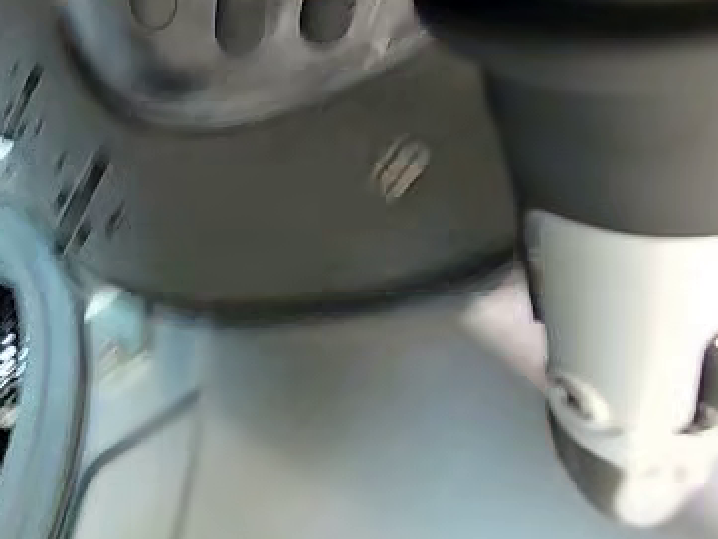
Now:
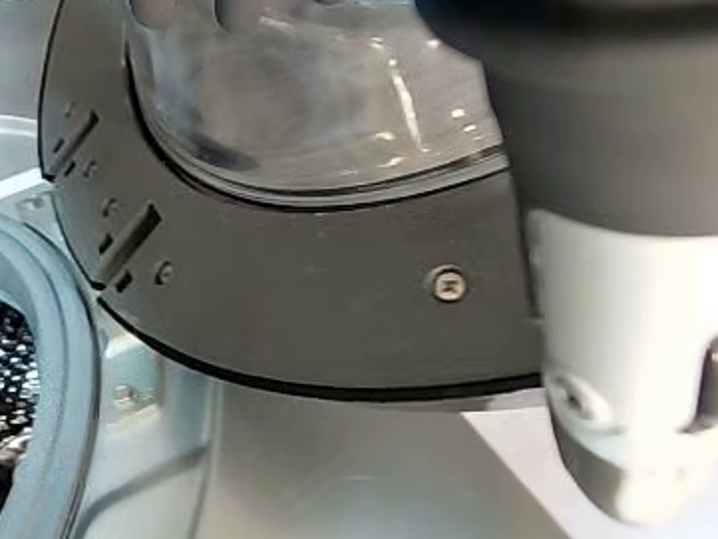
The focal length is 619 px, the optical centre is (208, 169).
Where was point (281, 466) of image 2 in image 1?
[275, 397]
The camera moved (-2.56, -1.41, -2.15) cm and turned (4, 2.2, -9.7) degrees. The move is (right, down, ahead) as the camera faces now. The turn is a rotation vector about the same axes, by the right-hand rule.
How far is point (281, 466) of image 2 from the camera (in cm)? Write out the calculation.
Same point in image 1: (275, 397)
Lens distortion: small
Corrected for the turn = (275, 397) rotated by (-4, -2.2, 9.7) degrees = (209, 453)
Disparity in x = 209 - 281 = -72 px
Pixels from centre = 209 - 208 = 1 px
Depth = (focal length · move right - pixels from centre · move ahead) / disparity = (619 · (-2.56) - 1 · (-2.15)) / (-72) = (-1584.64 - (-2.15)) / (-72) = -1582.49 / (-72) = 22.0 cm
